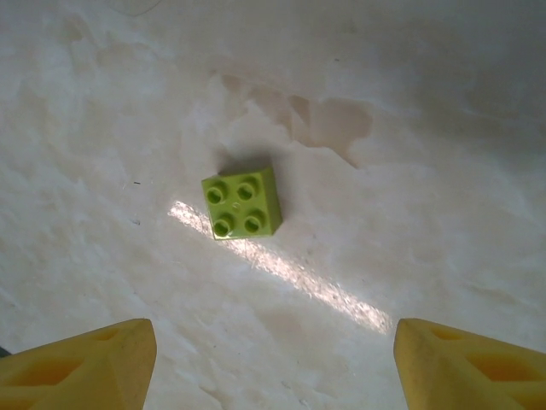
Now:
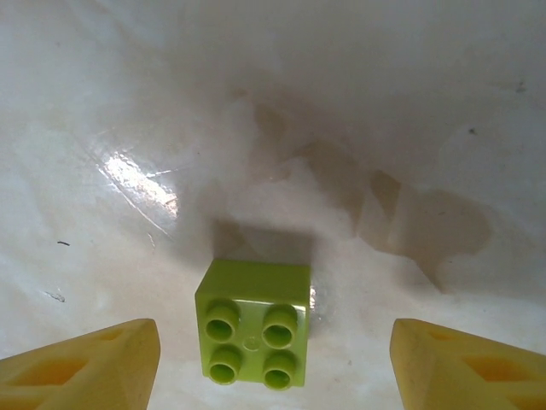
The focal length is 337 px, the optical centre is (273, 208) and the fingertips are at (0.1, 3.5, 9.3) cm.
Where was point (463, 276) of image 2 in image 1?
[365, 153]
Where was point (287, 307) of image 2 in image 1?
[249, 176]
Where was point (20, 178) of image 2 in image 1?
[114, 147]
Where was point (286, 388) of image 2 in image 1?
[258, 232]
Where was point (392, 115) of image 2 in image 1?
[292, 62]
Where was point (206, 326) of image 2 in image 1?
[207, 195]
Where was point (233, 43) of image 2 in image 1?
[205, 46]
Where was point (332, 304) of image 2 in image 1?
[292, 192]
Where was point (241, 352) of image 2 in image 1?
[232, 216]
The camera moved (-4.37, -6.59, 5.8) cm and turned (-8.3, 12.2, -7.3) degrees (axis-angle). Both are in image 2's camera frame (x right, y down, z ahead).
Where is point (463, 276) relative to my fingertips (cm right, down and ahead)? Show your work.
In image 1: (365, 153)
Lens distortion: small
Corrected for the turn = (365, 153) rotated by (8.3, -12.2, 7.3) degrees = (302, 112)
Disparity in y = 112 - 276 = -164 px
Pixels from centre = 112 - 208 = -96 px
Depth = (focal length × move down - pixels from centre × move ahead) / disparity = (337 × (-6.59) - (-96) × 5.8) / (-164) = (-2220.83 - (-556.8)) / (-164) = -1664.03 / (-164) = 10.1 cm
Right of the camera = (x - centre x) × depth / focal length = (463 - 273) × 10.1 / 337 = 5.7 cm
Down from the camera = (y - centre y) × depth / focal length = (276 - 208) × 10.1 / 337 = 2.0 cm
From the fingertips = (right, down, depth) - fingertips = (5.7, 2.0, 10.1) - (0.1, 3.5, 9.3) = (5.6, -1.5, 0.8) cm
Between the fingers? no
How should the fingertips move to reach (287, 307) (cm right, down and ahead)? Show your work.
In image 1: (249, 176)
Lens distortion: small
Corrected for the turn = (249, 176) rotated by (8.3, -12.2, 7.3) degrees = (181, 116)
Disparity in y = 116 - 307 = -191 px
Pixels from centre = 116 - 208 = -92 px
Depth = (focal length × move down - pixels from centre × move ahead) / disparity = (337 × (-6.59) - (-92) × 5.8) / (-191) = (-2220.83 - (-533.6)) / (-191) = -1687.23 / (-191) = 8.8 cm
Right of the camera = (x - centre x) × depth / focal length = (287 - 273) × 8.8 / 337 = 0.4 cm
Down from the camera = (y - centre y) × depth / focal length = (307 - 208) × 8.8 / 337 = 2.6 cm
From the fingertips = (right, down, depth) - fingertips = (0.4, 2.6, 8.8) - (0.1, 3.5, 9.3) = (0.3, -0.9, -0.5) cm
Between the fingers? maybe
